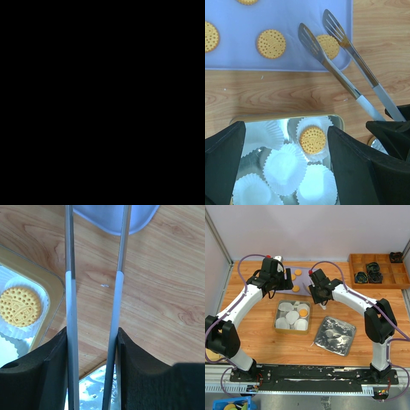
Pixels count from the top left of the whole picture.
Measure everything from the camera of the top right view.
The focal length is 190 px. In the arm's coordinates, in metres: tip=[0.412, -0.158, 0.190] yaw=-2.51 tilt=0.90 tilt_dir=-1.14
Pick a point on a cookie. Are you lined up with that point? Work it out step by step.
Cookie: pixel (328, 46)
Spot straight below the gripper: (265, 116)
Offset right in the image ≈ 0.115 m
Offset up in the image ≈ 0.125 m
Image right, in the arm's axes = (cos(yaw), sin(yaw)) = (cos(-2.51), sin(-2.51)) = (-0.807, -0.590)
Image up, in the arm's axes = (-sin(yaw), cos(yaw)) = (0.590, -0.807)
Move = offset right · image right + offset up · image up = 0.115 · (-0.807, -0.590) + 0.125 · (0.590, -0.807) = (-0.019, -0.169) m
Target = tip + move = (0.412, -0.158) + (-0.019, -0.169) = (0.393, -0.327) m
Length of the move = √((-0.019)² + (-0.169)²) = 0.170 m
Lined up (within 0.02 m)? 0.170 ≥ 0.02, so no
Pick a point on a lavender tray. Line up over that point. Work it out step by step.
Lavender tray: pixel (230, 59)
Spot straight below the gripper: (265, 116)
Offset right in the image ≈ -0.054 m
Offset up in the image ≈ 0.089 m
Image right, in the arm's axes = (cos(yaw), sin(yaw)) = (cos(-2.51), sin(-2.51)) = (-0.807, -0.590)
Image up, in the arm's axes = (-sin(yaw), cos(yaw)) = (0.590, -0.807)
Move = offset right · image right + offset up · image up = -0.054 · (-0.807, -0.590) + 0.089 · (0.590, -0.807) = (0.096, -0.040) m
Target = tip + move = (0.412, -0.158) + (0.096, -0.040) = (0.508, -0.198) m
Length of the move = √(0.096² + (-0.040)²) = 0.104 m
Lined up to begin with (within 0.02 m)? 0.104 ≥ 0.02, so no
